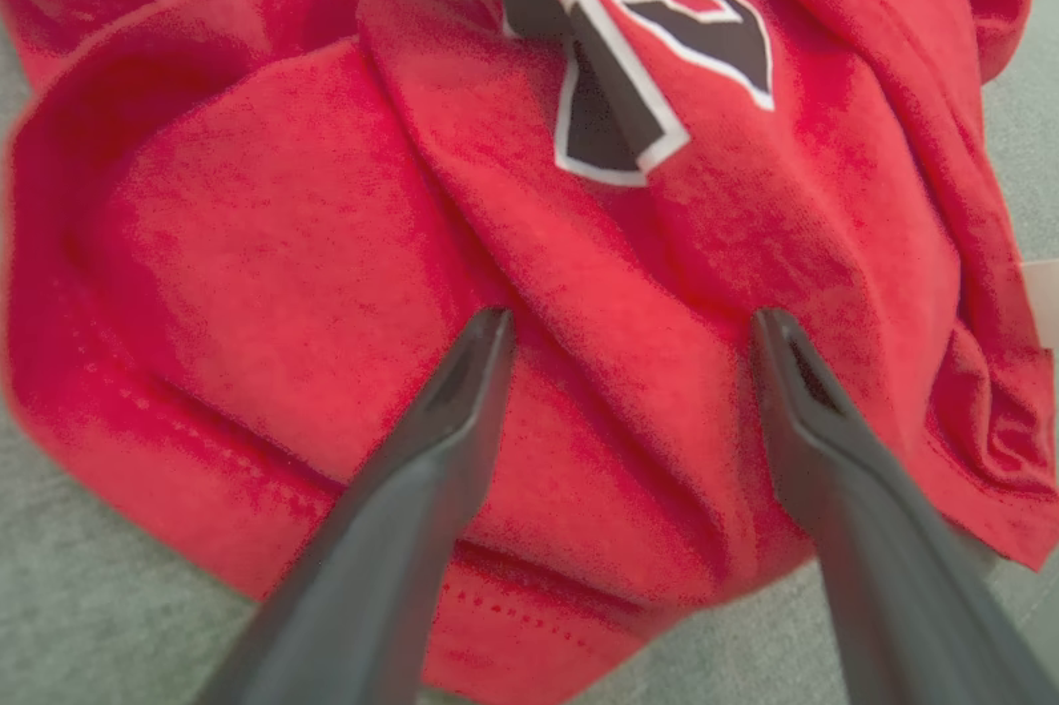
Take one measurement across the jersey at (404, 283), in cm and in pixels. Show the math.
True span ≈ 17.3 cm
Edge pixels: (0, 359), (993, 175)
Span in the image = √((993 - 0)² + (359 - 175)²) = 1010 px
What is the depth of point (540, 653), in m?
0.09
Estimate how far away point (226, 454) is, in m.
0.09
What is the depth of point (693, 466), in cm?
9.0
